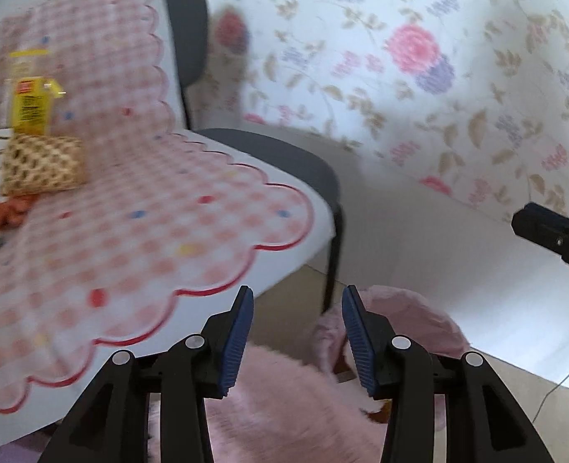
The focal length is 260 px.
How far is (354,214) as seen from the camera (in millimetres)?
646

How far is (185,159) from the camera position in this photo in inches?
13.41

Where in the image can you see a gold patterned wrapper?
[41,165]

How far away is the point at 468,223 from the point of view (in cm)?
47.1

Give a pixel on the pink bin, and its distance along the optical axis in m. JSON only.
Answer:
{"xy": [410, 316], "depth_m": 0.424}

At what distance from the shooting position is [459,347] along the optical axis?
33.5 cm

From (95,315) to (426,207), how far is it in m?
0.61

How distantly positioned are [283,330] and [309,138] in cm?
50.6

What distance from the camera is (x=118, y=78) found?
320mm

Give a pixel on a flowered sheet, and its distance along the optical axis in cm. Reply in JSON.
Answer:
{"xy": [439, 71], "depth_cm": 35.8}

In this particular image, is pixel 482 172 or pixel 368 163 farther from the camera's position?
pixel 368 163

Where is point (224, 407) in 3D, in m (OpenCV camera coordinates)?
(-0.036, 0.103, 0.121)

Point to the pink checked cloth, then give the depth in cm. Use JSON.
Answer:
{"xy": [136, 213], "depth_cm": 23.3}

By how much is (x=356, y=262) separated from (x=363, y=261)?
0.080 feet

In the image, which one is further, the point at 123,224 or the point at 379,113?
the point at 379,113

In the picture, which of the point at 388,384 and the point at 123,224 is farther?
the point at 123,224

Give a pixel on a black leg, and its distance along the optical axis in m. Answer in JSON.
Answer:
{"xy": [331, 262], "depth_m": 0.403}

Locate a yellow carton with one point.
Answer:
(29, 105)

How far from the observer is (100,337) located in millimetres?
134

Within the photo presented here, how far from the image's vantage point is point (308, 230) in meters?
0.25

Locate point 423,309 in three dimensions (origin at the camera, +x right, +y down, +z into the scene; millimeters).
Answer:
(251, 143, 401)

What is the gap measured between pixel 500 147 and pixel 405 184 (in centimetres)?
24.1

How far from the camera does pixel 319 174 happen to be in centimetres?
32.3
